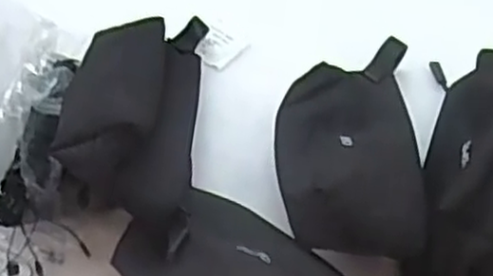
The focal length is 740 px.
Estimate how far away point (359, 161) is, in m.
0.48
